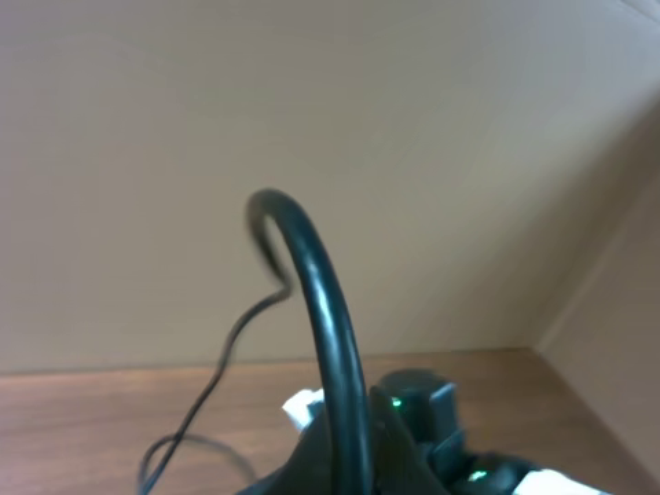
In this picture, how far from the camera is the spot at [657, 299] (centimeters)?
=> ~85.1 cm.
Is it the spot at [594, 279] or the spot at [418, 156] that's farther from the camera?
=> The spot at [594, 279].
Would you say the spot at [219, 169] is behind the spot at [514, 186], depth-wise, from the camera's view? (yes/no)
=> No.
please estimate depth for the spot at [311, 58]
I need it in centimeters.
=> ~54.8 cm.
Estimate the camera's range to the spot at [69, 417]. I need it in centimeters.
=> ~64.9 cm.
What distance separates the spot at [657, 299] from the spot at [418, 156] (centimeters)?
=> ~60.8 cm.
